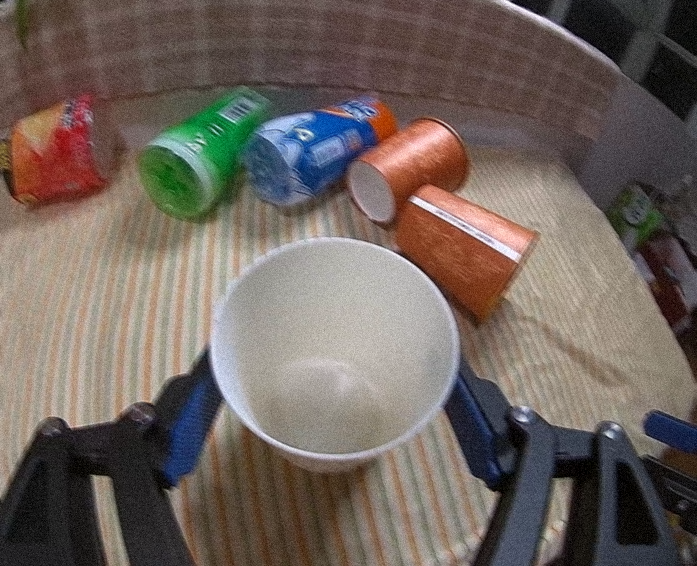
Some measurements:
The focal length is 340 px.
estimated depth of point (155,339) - 178 mm
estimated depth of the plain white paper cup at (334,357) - 152 mm
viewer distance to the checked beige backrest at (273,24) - 211 mm
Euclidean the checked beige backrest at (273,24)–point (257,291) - 237 mm
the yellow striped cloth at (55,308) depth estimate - 166 mm
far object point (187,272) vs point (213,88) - point (213,88)
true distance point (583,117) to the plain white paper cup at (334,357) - 488 mm
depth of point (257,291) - 114 mm
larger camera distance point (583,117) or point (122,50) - point (583,117)
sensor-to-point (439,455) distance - 171 mm
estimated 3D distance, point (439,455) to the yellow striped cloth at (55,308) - 266 mm
